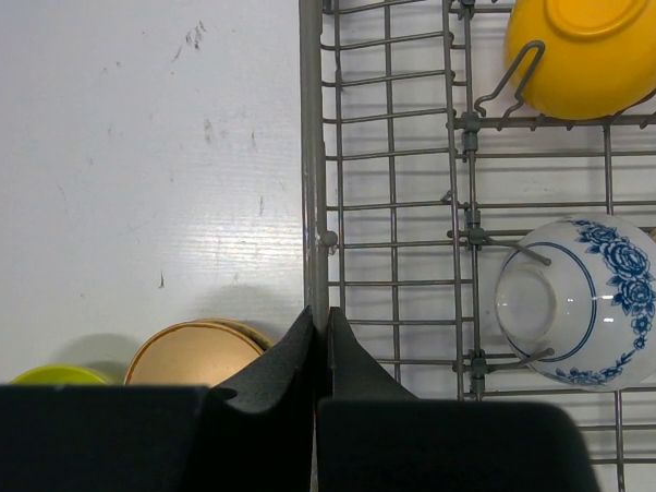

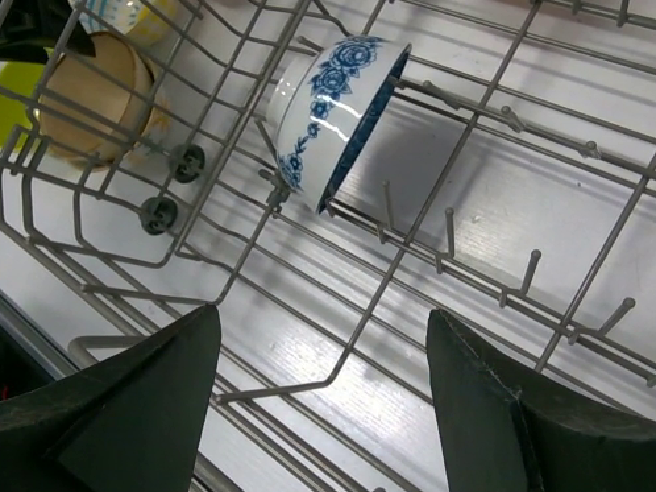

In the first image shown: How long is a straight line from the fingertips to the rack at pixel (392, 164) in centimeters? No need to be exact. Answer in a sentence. The rack at pixel (392, 164) sits 22 cm from the gripper's fingertips.
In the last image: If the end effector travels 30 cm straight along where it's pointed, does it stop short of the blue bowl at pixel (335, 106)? no
